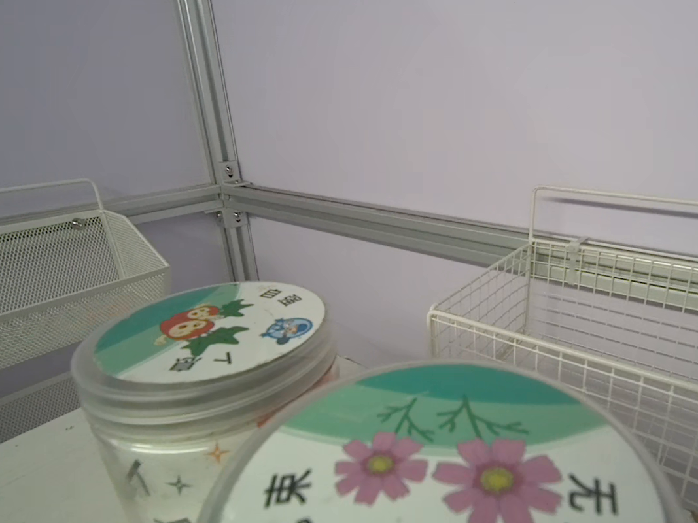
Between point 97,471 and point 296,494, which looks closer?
point 296,494

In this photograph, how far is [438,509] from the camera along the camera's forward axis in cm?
6.7

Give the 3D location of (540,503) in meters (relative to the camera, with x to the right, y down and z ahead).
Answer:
(0.031, 0.037, 0.064)

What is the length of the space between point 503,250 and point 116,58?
50.9 cm

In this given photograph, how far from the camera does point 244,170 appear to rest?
690 millimetres

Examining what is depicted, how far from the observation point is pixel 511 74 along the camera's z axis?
35.6cm

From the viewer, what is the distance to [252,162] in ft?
2.200

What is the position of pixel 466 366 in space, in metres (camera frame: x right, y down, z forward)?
(0.029, 0.024, 0.103)

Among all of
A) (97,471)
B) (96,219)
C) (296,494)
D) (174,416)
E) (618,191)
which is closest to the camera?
(296,494)

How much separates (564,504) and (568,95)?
0.335 m

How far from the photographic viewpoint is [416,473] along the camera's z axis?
2.94 inches

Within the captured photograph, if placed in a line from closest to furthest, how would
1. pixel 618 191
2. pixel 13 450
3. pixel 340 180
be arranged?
pixel 13 450 < pixel 618 191 < pixel 340 180

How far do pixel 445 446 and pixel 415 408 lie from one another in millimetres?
13

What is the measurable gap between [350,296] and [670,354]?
380 mm

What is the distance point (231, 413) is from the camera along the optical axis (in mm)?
138

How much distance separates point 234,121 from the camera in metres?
0.677

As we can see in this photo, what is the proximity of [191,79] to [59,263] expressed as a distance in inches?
10.82

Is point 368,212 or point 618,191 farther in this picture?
point 368,212

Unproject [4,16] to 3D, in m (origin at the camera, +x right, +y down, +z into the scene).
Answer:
(-0.336, -0.226, 0.545)

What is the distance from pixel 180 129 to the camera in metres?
0.669

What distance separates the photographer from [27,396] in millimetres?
570

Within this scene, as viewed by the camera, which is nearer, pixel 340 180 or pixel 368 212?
pixel 368 212
